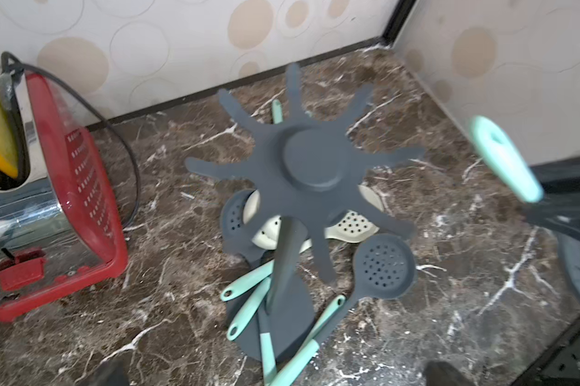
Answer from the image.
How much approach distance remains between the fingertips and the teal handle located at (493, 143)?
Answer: 3.3 in
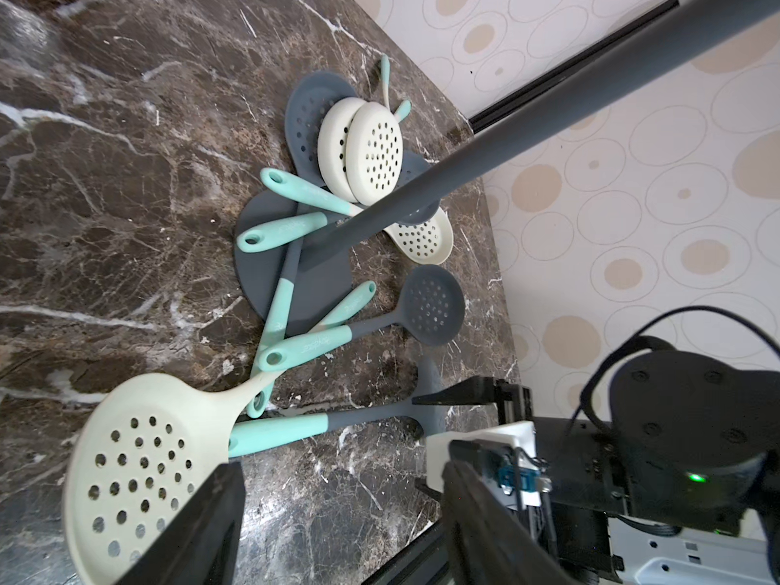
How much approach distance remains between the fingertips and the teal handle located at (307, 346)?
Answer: 6.1 in
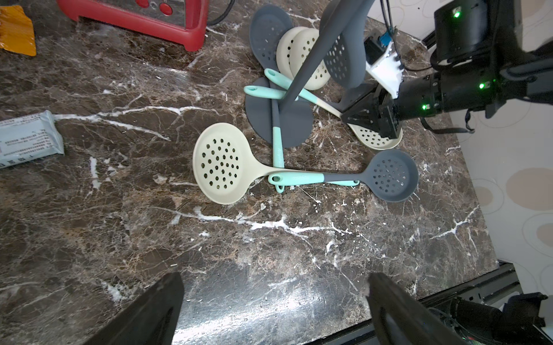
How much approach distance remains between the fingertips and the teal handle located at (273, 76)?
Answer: 12.1 in
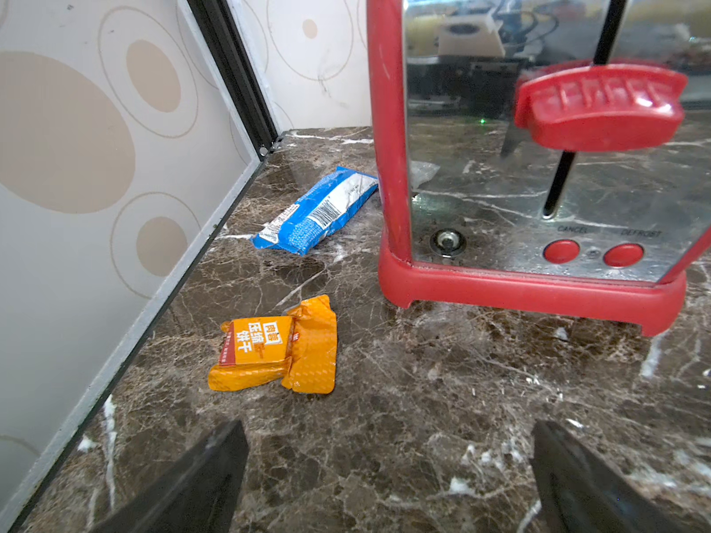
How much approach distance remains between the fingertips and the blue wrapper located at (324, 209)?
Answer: 7.6 in
